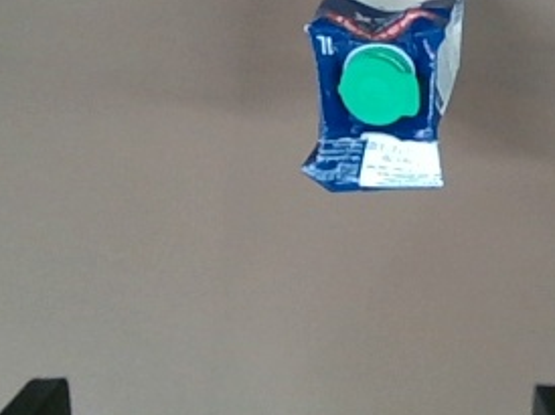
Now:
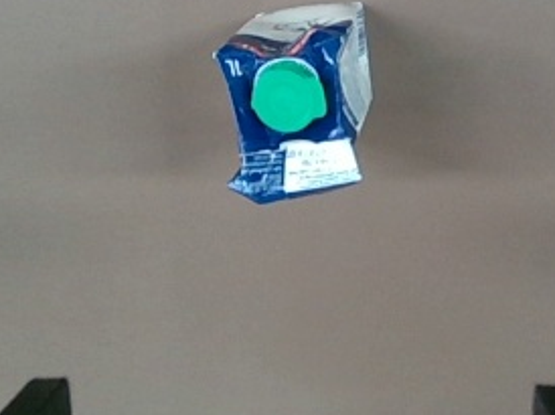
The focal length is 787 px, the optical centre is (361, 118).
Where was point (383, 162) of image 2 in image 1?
[461, 139]
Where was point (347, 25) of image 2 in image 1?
[450, 5]
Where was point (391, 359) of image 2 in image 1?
[432, 329]
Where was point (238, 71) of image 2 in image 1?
[329, 50]
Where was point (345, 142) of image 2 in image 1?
[432, 144]
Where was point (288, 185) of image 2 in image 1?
[364, 178]
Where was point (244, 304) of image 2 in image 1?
[293, 251]
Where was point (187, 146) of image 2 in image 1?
[258, 86]
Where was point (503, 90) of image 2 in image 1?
out of view
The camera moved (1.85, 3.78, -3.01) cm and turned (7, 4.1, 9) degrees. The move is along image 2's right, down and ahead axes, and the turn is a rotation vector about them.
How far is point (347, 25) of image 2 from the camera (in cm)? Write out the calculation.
Same point in image 1: (450, 5)
Lens distortion: small
Without the rotation = (450, 5) rotated by (-7, -4.1, -9) degrees = (382, 94)
Shift in y = 94 - 25 = 69 px
Pixels from centre = 94 - 118 = -24 px
Depth = (focal length × move down - pixels from centre × move ahead) / shift = (787 × 3.78 - (-24) × (-3.01)) / 69 = (2974.86 - 72.24) / 69 = 2902.62 / 69 = 42.1 cm
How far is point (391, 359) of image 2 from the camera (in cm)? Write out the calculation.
Same point in image 1: (432, 329)
Lens distortion: small
Without the rotation = (432, 329) rotated by (-7, -4.1, -9) degrees = (418, 424)
Shift in y = 424 - 359 = 65 px
Pixels from centre = 424 - 118 = 306 px
Depth = (focal length × move down - pixels from centre × move ahead) / shift = (787 × 3.78 - 306 × (-3.01)) / 65 = (2974.86 - (-921.06)) / 65 = 3895.92 / 65 = 59.9 cm
